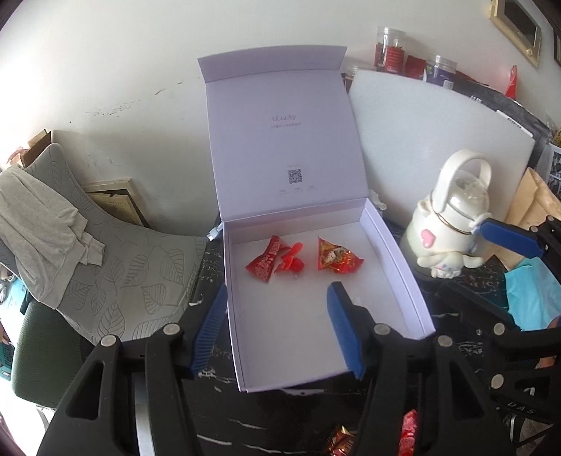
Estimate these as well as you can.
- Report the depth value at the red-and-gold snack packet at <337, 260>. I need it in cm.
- 29.8cm
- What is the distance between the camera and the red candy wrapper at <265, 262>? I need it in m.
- 0.318m
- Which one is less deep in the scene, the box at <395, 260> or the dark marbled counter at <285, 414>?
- the dark marbled counter
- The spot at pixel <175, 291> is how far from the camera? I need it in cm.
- 60.5cm
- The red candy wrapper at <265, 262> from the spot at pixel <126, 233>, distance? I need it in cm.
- 66.2cm
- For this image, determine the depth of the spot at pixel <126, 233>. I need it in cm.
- 69.1cm
